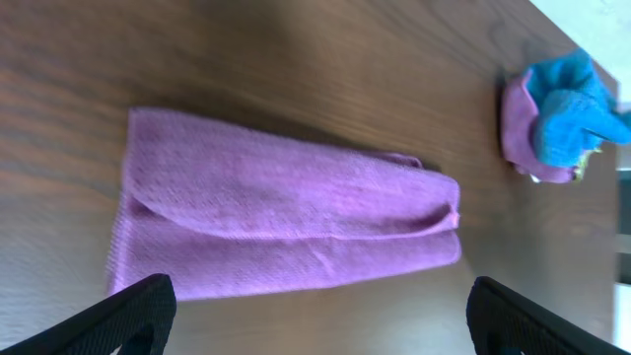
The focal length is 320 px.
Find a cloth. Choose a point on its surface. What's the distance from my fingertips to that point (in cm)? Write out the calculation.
Where the fingertips would meet: at (315, 291), depth: about 9.5 cm
Cloth: at (261, 212), depth: about 20.4 cm
Forward = object depth - fingertip depth = 20.4 - 9.5 = 10.9 cm
Right of the fingertips: about -3.5 cm
Down from the fingertips: about -1.2 cm
Total distance = sqrt(forward^2 + right^2 + down^2) = sqrt(10.9^2 + (-3.5)^2 + (-1.2)^2) = 11.5 cm
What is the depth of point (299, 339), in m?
0.252
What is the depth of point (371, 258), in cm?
27.7
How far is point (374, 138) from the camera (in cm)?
29.8
